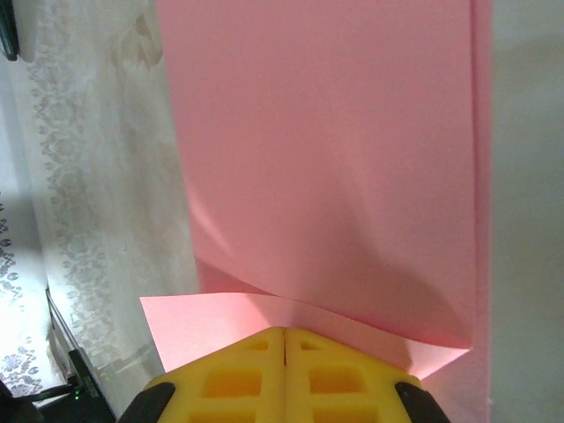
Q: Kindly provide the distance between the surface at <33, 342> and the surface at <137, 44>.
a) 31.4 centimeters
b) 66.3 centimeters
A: b
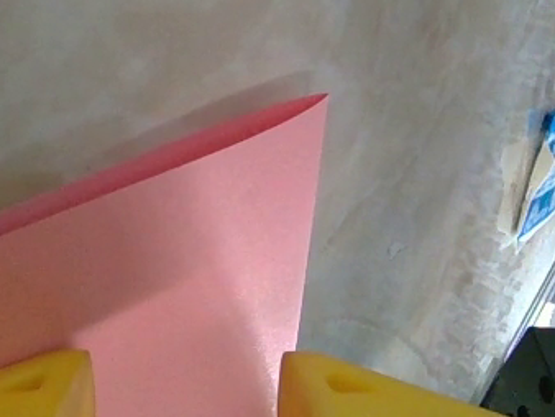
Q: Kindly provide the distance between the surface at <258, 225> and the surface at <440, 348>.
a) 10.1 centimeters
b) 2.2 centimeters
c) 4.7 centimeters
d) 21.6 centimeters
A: d
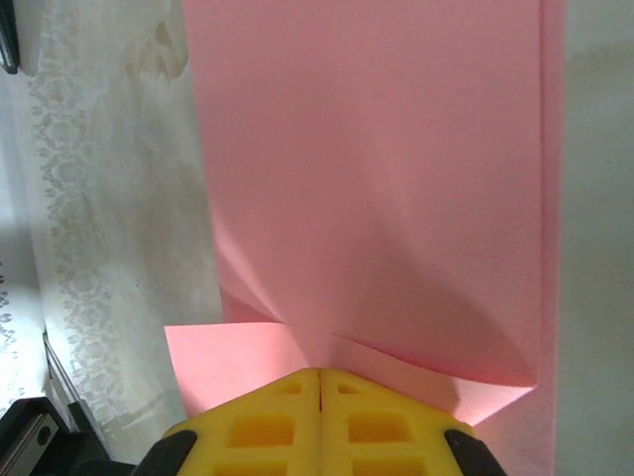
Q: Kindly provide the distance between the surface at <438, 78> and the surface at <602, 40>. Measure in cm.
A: 2.2 centimeters
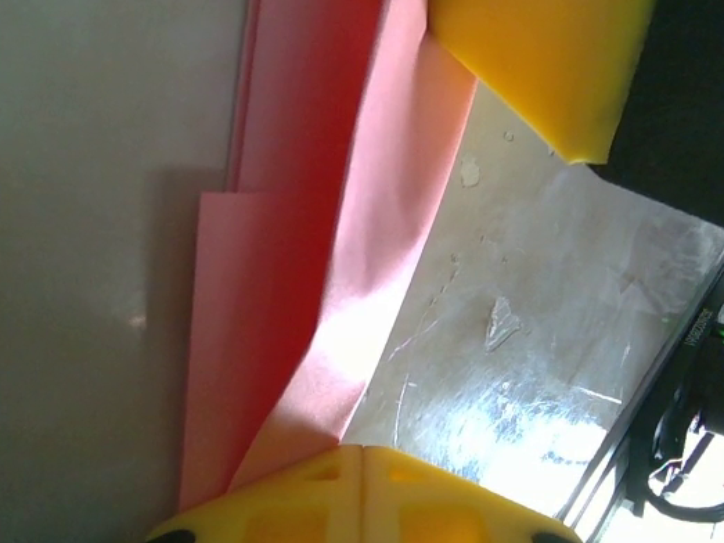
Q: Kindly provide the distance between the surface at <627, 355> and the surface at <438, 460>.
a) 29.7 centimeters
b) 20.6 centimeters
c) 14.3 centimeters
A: c
